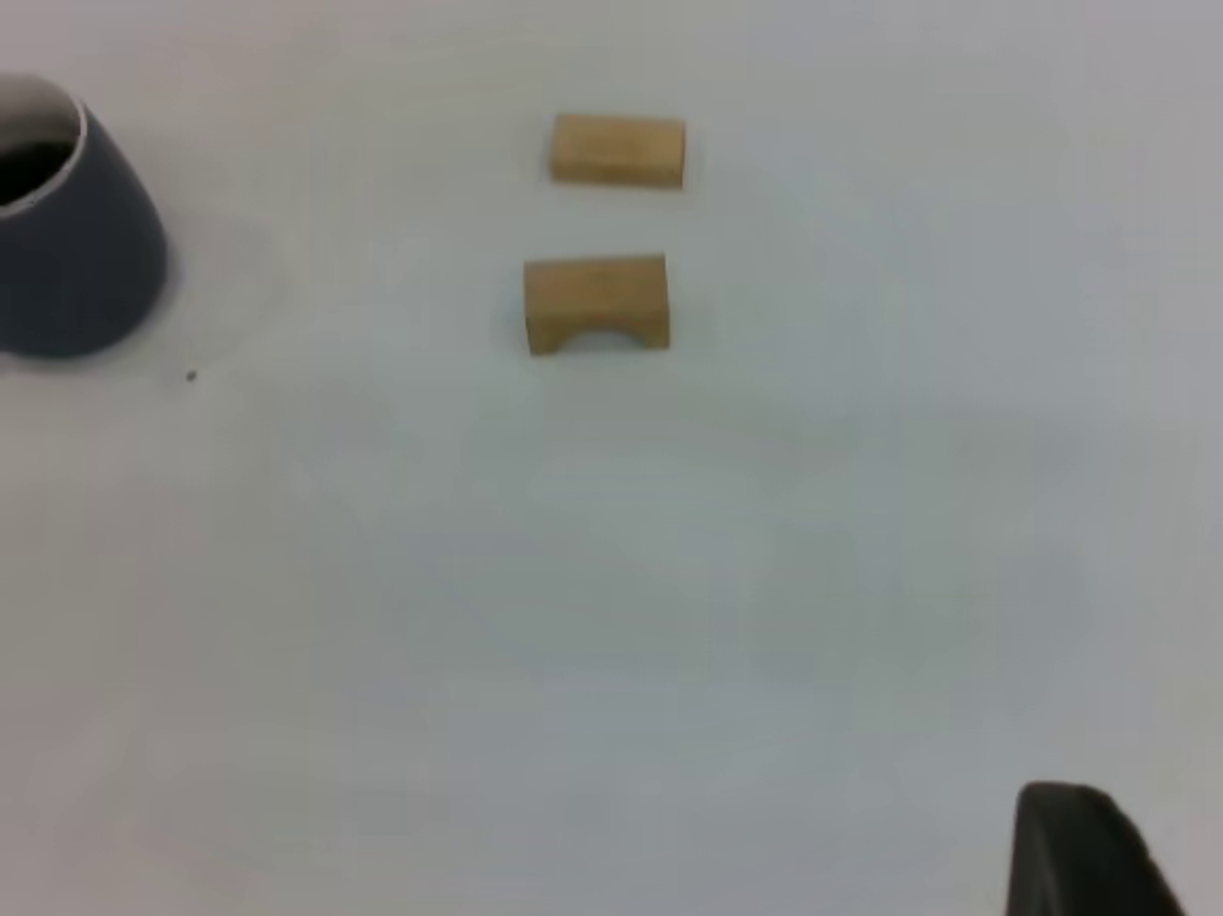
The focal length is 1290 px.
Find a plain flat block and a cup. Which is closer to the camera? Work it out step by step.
Plain flat block: pixel (617, 151), depth ≈ 64.1 cm
Cup: pixel (64, 247), depth ≈ 54.5 cm
Comparison: 54.5 < 64.1
Closer: cup
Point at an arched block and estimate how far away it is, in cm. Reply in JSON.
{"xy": [596, 304], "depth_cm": 57.2}
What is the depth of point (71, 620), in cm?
52.8
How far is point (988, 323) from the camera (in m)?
0.607
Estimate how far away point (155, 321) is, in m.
0.599
